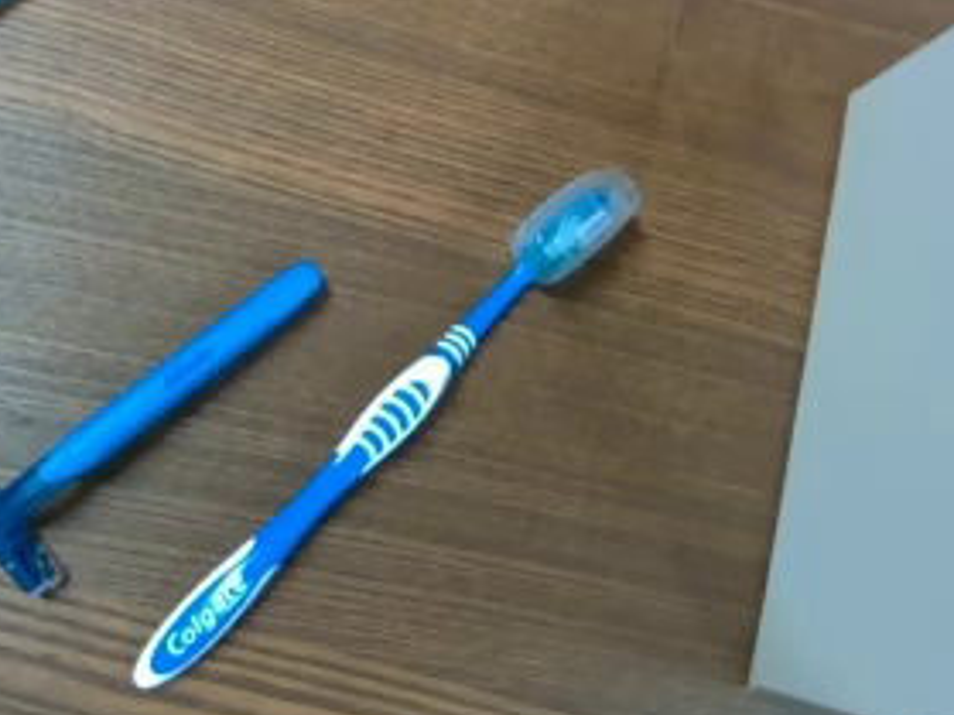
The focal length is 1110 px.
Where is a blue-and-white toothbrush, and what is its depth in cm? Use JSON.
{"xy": [583, 217], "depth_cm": 30.3}
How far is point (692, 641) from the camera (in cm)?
31.6
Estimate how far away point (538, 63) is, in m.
0.33
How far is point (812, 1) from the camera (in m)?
0.35
